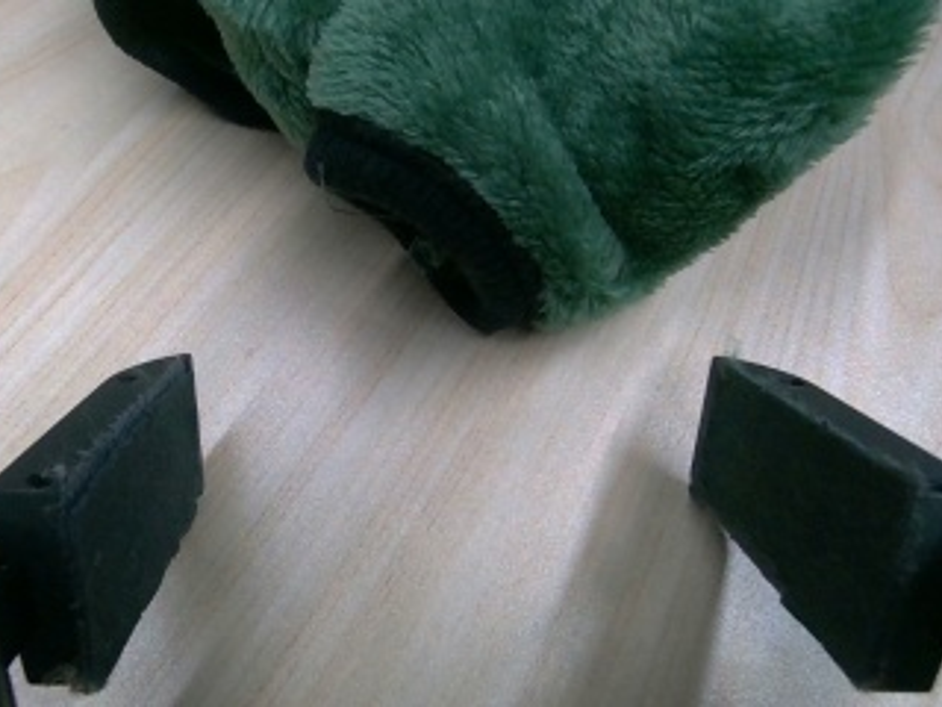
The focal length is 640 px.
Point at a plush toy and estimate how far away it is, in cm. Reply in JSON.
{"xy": [563, 136], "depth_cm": 8.9}
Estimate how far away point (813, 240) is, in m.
0.127
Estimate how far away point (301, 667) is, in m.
0.091
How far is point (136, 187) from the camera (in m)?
0.133
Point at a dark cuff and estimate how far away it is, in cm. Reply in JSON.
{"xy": [363, 166], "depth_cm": 8.1}
